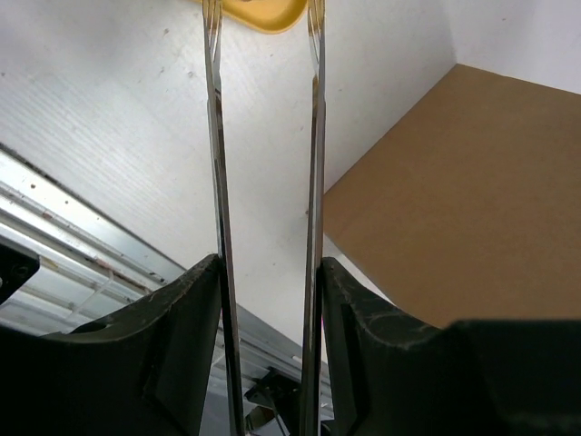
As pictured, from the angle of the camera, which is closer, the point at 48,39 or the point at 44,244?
the point at 48,39

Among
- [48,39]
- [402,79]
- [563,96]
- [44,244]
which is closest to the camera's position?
[48,39]

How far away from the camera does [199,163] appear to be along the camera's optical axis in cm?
33.0

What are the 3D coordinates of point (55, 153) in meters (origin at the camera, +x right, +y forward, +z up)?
(-0.172, 0.266, 0.051)

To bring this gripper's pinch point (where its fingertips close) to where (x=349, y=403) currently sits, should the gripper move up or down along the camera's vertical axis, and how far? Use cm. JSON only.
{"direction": "down", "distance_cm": 2.5}

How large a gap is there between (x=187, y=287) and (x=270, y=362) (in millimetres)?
528

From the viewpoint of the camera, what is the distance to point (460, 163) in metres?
0.36

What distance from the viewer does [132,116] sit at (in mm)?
279

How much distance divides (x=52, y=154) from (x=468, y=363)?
0.31 metres

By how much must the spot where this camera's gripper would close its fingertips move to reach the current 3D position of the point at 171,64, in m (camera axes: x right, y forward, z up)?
(-0.081, 0.123, 0.138)

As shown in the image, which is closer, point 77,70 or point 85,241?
point 77,70

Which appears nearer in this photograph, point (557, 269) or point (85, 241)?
point (557, 269)

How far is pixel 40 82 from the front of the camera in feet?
0.78

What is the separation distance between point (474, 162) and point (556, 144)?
0.07m

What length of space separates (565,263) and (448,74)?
0.869 feet

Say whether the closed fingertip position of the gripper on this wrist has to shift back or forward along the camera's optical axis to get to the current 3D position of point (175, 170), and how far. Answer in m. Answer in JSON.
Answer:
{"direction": "forward", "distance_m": 0.172}

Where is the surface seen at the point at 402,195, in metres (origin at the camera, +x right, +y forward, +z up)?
(0.126, 0.378, 0.027)

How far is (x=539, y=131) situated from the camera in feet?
1.07

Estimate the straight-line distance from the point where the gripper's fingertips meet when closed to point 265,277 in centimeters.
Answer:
31.8

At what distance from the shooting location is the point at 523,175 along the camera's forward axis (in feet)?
1.04

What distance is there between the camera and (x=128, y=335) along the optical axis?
0.07 metres

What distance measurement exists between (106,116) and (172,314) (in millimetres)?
236

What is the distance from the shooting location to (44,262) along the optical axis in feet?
1.02

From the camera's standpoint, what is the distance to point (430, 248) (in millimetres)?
332

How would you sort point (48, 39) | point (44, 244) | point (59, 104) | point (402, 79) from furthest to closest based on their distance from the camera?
point (402, 79), point (44, 244), point (59, 104), point (48, 39)

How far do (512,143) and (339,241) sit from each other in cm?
19.3

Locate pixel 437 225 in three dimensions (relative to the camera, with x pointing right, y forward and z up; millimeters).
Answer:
(147, 340, -4)
